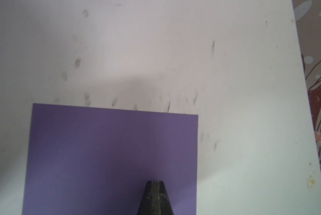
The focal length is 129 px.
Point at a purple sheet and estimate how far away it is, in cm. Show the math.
Position in the image: (108, 159)
Endpoints: (27, 167), (197, 170)
Span in pixels = √((197 - 27)² + (170 - 167)²) = 170 px
Real span ≈ 11.0 cm
Depth = focal length · real span / span in pixels = 129 · 11.0 / 170 = 8.3 cm
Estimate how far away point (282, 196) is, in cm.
13.6
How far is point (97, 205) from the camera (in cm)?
8.0
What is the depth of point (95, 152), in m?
0.081
